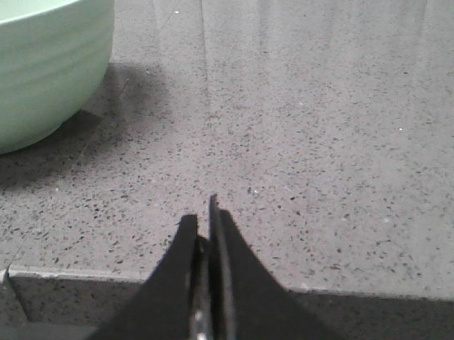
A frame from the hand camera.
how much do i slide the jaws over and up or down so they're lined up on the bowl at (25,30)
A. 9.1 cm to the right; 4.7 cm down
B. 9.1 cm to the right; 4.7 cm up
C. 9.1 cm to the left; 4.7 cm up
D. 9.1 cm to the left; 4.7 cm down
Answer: C
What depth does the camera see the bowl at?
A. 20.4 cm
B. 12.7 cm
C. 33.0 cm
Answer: A
